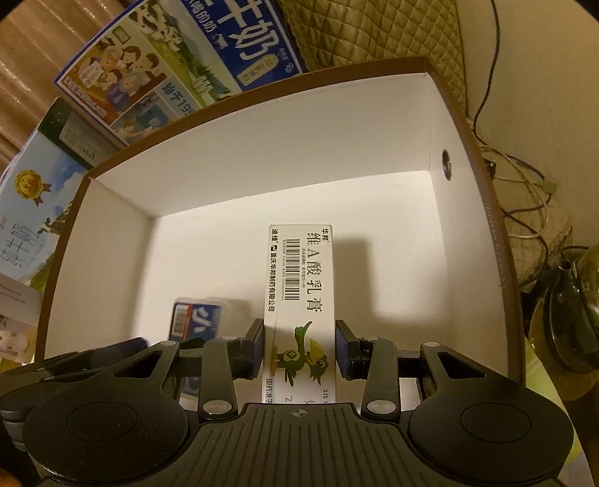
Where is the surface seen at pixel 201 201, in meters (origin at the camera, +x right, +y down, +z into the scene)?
(-0.109, -0.064, 0.295)

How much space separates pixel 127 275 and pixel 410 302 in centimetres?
30.5

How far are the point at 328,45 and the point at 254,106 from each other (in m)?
0.302

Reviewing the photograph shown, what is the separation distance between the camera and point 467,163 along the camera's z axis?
0.357ft

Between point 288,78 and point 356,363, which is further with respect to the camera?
point 288,78

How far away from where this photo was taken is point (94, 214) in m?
0.249

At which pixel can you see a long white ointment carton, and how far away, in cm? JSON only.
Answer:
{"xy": [299, 295], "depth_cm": 12.0}

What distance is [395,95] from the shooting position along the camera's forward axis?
153 mm

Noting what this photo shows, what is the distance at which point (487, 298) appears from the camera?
101 mm

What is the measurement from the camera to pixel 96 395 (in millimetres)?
51

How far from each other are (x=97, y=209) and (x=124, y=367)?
0.270 m

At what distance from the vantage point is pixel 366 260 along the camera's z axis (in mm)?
218

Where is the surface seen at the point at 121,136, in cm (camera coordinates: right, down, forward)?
(-25.5, -17.7, 31.5)

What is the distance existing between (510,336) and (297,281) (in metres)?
0.089

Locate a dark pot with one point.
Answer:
[565,318]

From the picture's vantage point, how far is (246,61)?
11.58 inches

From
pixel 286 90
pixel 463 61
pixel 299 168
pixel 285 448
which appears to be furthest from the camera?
pixel 463 61

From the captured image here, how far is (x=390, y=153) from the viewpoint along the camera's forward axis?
0.686ft

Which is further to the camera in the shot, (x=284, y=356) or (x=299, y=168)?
(x=299, y=168)
